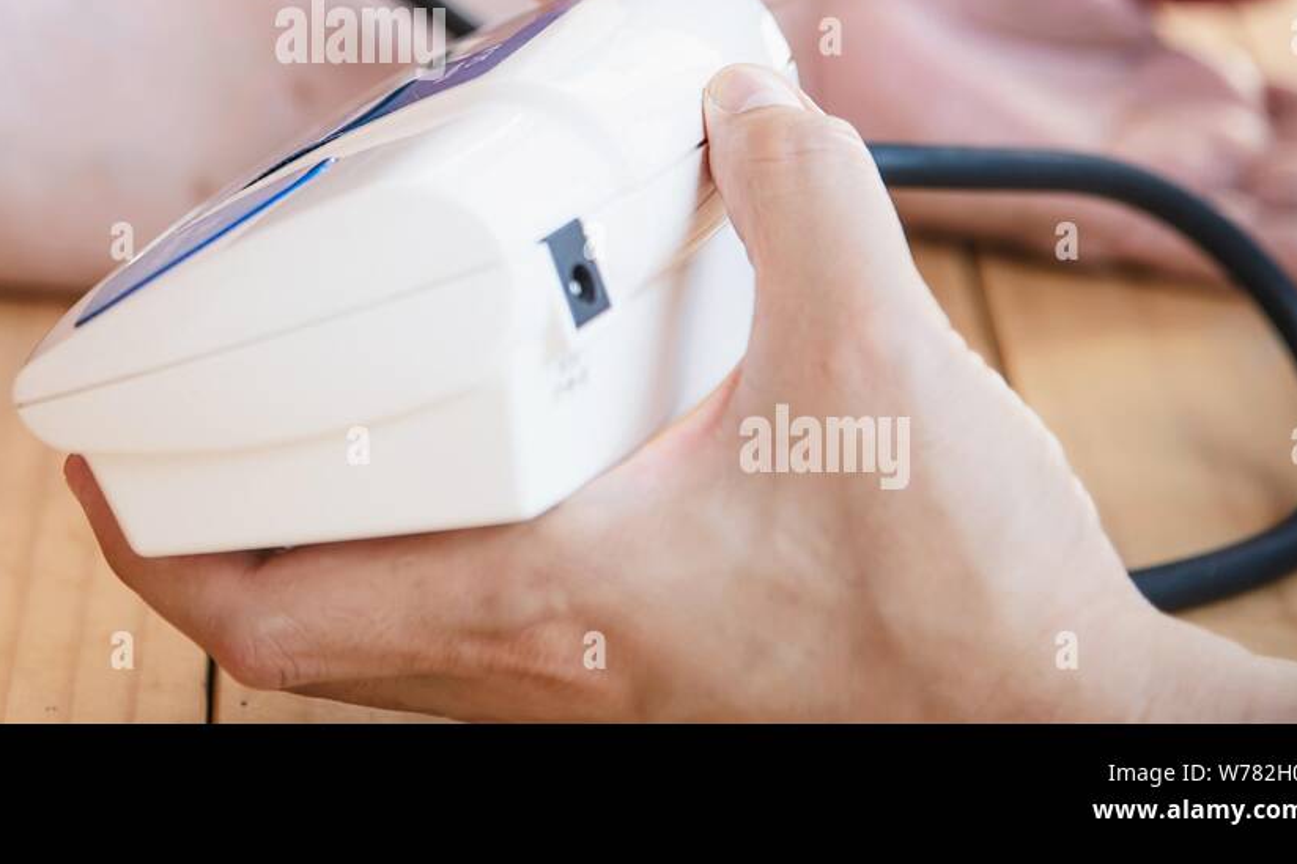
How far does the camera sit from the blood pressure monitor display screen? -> Approximately 47.8 centimeters.
